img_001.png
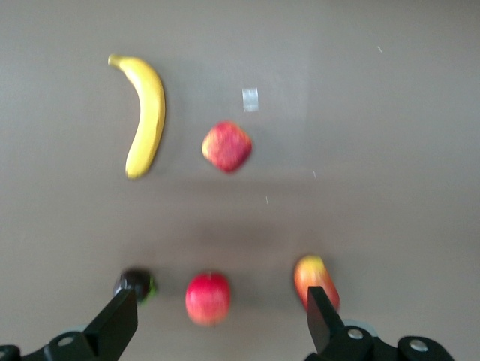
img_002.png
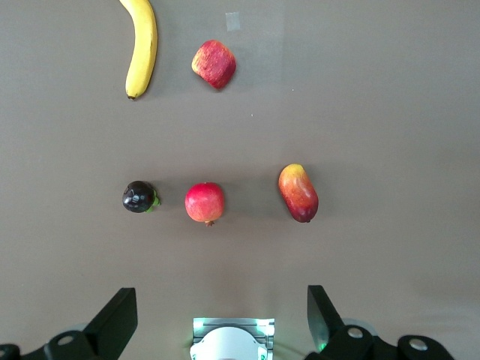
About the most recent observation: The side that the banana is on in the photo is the left.
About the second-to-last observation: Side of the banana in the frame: left.
